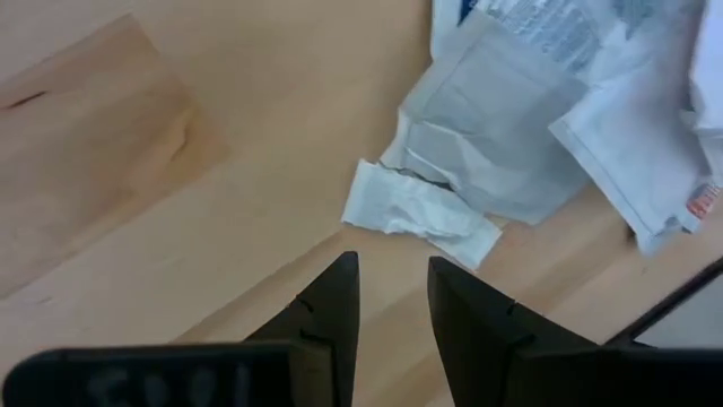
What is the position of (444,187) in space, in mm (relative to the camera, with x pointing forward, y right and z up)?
(137, 30, 7)

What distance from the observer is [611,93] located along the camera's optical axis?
0.10 metres

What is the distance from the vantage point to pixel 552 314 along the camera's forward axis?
0.677 feet

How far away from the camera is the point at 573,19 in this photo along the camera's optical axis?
10.9cm

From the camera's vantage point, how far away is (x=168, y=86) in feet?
0.33

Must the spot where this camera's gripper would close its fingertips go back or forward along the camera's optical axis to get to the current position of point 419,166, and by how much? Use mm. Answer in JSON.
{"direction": "forward", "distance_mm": 19}

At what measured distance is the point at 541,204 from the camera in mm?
147

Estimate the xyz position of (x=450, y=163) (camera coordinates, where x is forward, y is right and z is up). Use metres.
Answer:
(0.127, 0.030, 0.015)

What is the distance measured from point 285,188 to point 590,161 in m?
0.10

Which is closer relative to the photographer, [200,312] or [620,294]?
[200,312]

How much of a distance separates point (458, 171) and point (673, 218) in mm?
146

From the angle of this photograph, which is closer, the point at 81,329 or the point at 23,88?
the point at 23,88

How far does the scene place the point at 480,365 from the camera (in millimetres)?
71

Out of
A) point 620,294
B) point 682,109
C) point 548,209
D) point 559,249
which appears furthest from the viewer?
point 620,294

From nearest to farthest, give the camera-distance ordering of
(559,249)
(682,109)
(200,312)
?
(682,109) → (200,312) → (559,249)

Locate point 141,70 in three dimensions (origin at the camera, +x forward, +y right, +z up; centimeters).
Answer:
(9.6, -5.9, 3.6)

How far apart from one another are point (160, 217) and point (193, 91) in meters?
0.04

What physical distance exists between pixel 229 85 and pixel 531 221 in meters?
0.13

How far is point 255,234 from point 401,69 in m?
0.07

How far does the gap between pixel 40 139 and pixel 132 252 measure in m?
0.04

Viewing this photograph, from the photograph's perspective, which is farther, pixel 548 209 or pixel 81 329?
pixel 548 209

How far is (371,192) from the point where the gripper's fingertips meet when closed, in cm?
3.3

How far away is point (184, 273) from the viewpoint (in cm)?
12.2

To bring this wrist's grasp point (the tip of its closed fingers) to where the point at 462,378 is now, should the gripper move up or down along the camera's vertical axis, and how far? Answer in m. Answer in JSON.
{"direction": "down", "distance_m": 0.018}

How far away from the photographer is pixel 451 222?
144 millimetres

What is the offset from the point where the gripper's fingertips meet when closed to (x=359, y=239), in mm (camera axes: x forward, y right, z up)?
(31, -12, 7)

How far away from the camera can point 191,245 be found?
0.12 metres
